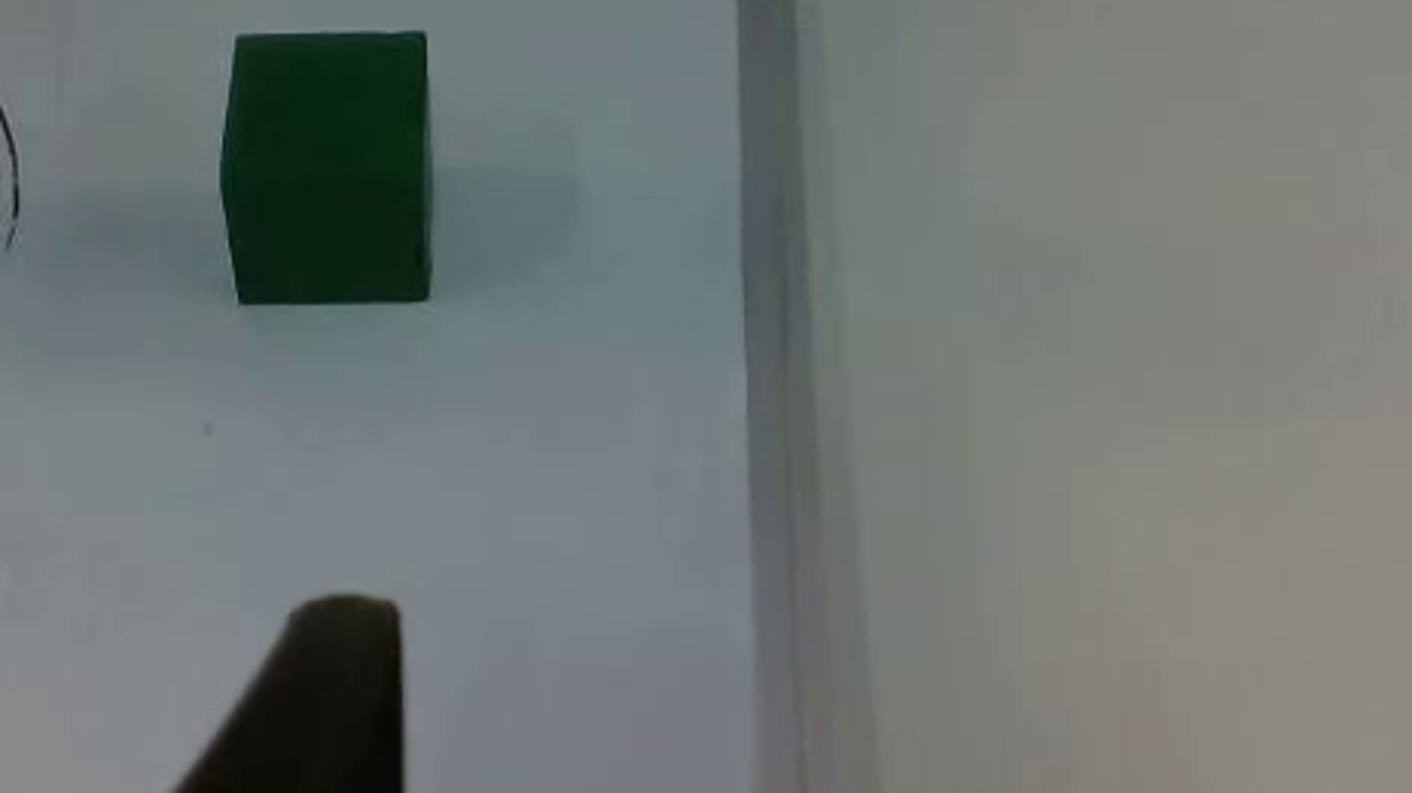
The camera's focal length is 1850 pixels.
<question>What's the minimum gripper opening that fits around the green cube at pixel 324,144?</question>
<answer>0.049 meters</answer>
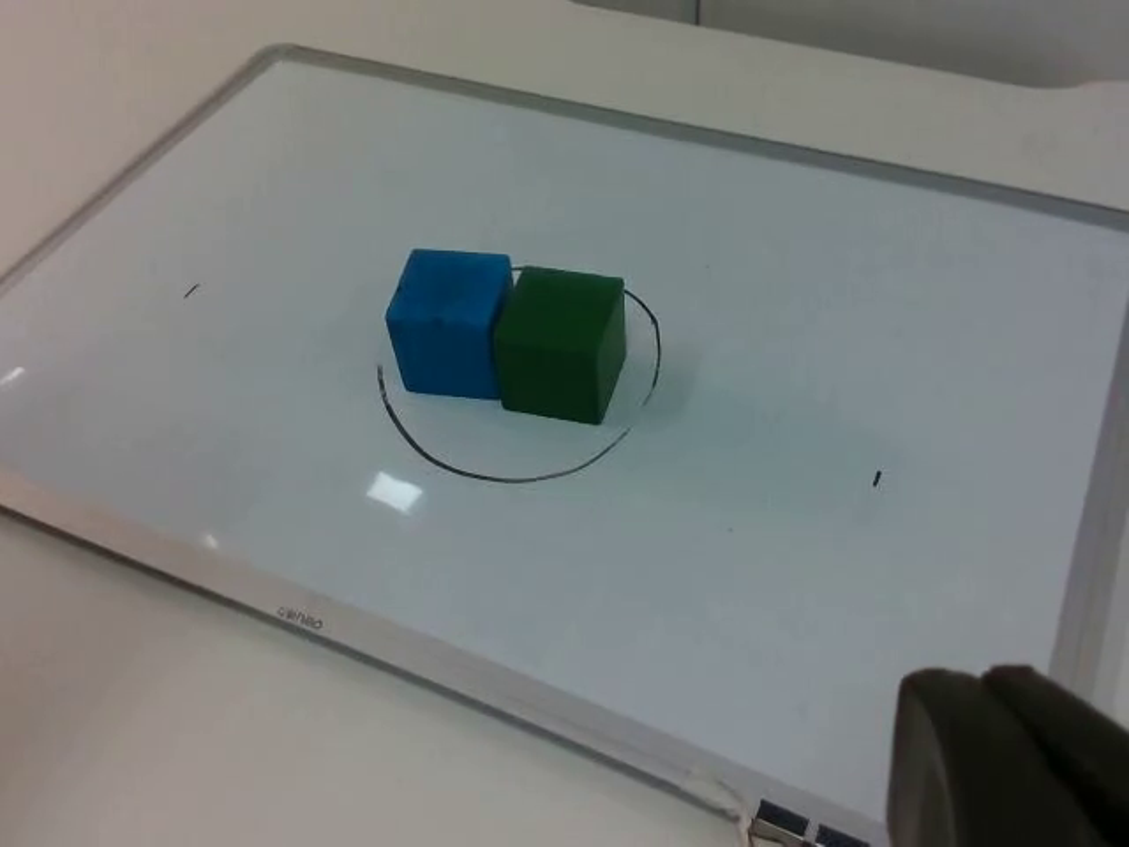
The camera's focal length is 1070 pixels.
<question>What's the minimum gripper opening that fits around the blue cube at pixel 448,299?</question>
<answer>0.050 meters</answer>
